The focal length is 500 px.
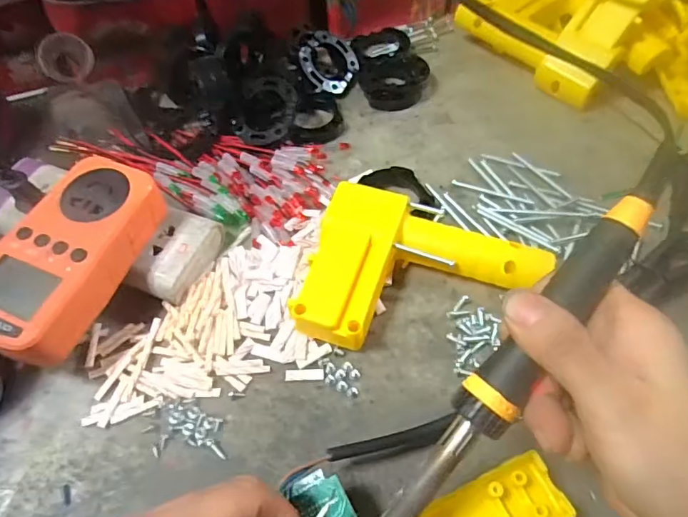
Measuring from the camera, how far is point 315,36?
1.486 feet

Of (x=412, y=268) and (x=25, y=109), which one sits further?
(x=25, y=109)

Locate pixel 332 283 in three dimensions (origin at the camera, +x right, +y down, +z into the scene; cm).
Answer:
(-0.7, 1.5, 30.7)

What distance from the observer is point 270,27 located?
478 millimetres

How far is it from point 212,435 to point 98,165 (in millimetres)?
186

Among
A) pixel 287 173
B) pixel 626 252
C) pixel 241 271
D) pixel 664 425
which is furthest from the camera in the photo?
pixel 287 173

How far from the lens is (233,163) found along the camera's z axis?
391 mm

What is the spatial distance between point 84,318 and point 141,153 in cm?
16.5

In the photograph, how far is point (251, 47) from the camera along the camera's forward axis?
0.47m

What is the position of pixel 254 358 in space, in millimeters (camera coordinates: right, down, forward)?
(-56, 62, 311)

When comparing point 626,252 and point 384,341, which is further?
point 384,341

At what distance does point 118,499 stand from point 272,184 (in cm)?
22.6

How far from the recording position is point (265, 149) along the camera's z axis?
1.335ft

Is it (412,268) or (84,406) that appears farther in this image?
(412,268)

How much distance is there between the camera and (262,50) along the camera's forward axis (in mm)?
482

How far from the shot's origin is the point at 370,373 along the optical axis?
0.30 m

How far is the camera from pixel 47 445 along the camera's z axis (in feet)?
0.94

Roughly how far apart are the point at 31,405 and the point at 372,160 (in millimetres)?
292

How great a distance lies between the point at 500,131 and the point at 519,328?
10.89 inches

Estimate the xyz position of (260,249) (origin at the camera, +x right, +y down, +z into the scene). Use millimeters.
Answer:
(-59, -6, 353)

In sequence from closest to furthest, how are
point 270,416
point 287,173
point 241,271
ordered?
point 270,416 < point 241,271 < point 287,173

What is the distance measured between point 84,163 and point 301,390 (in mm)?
201

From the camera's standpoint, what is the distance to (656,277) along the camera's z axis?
1.002ft
